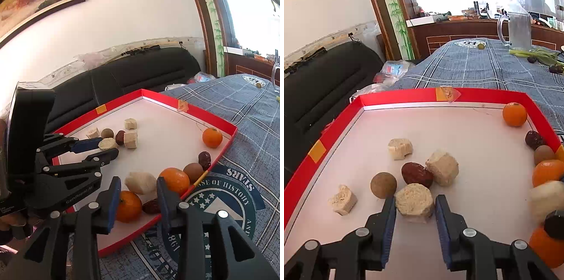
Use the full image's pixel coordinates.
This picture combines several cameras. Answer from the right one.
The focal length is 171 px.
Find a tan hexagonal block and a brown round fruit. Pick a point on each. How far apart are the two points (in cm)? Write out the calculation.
Tan hexagonal block: pixel (415, 204), depth ≈ 11.4 cm
Brown round fruit: pixel (383, 185), depth ≈ 13.2 cm
Difference across the image ≈ 2.7 cm
Depth difference = 13.2 - 11.4 = 1.8 cm
Distance = √(difference across the image² + depth difference²) = √(2.7² + 1.8²) = 3.2 cm
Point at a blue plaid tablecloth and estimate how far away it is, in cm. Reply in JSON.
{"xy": [472, 66], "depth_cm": 35.6}
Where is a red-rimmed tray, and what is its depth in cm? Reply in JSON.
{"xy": [411, 97], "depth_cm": 24.2}
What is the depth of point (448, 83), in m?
0.31
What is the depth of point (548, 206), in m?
0.08
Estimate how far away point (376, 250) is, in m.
0.07
